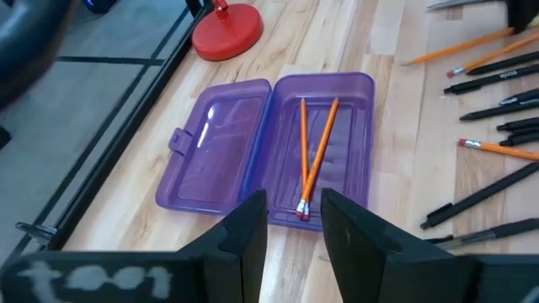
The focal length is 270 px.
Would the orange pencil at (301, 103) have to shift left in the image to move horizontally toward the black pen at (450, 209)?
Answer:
No
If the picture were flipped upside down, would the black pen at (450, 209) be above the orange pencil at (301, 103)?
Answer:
Yes
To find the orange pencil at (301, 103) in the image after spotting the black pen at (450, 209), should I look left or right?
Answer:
Left
